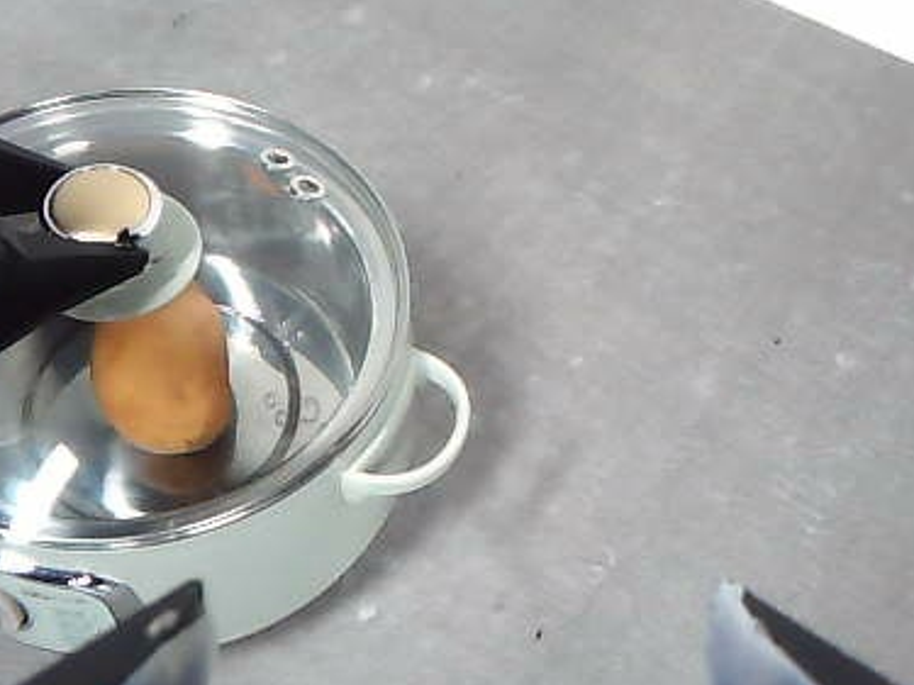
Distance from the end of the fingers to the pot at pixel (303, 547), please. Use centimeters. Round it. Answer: I estimate 34 centimeters.
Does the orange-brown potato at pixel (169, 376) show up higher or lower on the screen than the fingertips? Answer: In the 2D image, the orange-brown potato at pixel (169, 376) appears higher than the fingertips.
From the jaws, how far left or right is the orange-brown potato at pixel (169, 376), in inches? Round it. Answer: 5 inches left or so.
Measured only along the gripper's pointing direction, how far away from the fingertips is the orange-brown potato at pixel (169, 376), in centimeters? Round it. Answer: Around 34 centimeters to go.
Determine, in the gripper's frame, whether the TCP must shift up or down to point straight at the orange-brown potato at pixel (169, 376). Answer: The gripper should go down.
